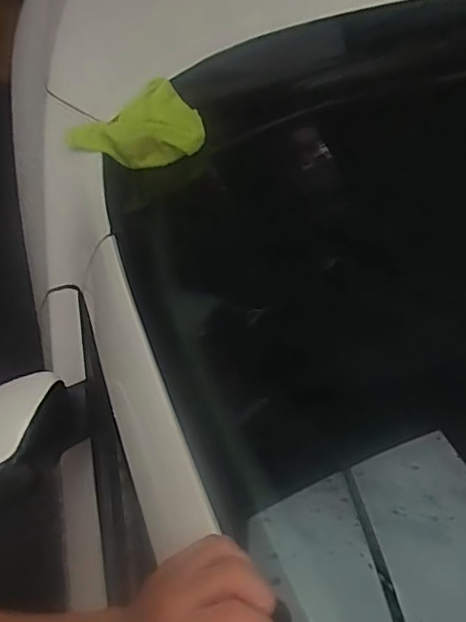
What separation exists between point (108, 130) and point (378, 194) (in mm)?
793

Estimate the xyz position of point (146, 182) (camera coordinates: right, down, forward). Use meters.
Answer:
(-0.139, -0.207, 0.942)

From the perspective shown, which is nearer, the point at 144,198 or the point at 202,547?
the point at 202,547

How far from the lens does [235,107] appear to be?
3.244ft

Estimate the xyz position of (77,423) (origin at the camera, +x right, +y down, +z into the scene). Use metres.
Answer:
(-0.199, 0.144, 0.761)

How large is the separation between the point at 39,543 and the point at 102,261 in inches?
14.85

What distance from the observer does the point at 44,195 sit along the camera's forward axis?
3.117 feet

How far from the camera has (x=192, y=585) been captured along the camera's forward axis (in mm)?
387

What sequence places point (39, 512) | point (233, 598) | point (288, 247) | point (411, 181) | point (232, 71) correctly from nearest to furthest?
point (233, 598)
point (39, 512)
point (232, 71)
point (411, 181)
point (288, 247)

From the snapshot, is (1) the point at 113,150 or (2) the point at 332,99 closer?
(1) the point at 113,150

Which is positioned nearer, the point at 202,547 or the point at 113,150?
the point at 202,547

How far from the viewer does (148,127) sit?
89.1cm

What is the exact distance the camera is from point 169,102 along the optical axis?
915mm

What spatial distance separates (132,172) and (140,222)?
0.335 feet

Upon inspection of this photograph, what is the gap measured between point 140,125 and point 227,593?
70.5 centimetres

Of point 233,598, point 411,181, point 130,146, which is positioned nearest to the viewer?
point 233,598

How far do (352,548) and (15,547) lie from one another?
0.525 meters

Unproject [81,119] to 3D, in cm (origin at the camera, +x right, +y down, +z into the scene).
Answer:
(-24.7, -31.2, 95.2)

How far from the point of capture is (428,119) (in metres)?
1.304

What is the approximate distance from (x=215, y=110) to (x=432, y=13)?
0.462 meters

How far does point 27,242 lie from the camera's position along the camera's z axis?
101.9 cm

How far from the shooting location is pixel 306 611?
388 millimetres

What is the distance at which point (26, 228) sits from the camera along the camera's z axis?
101.4 centimetres
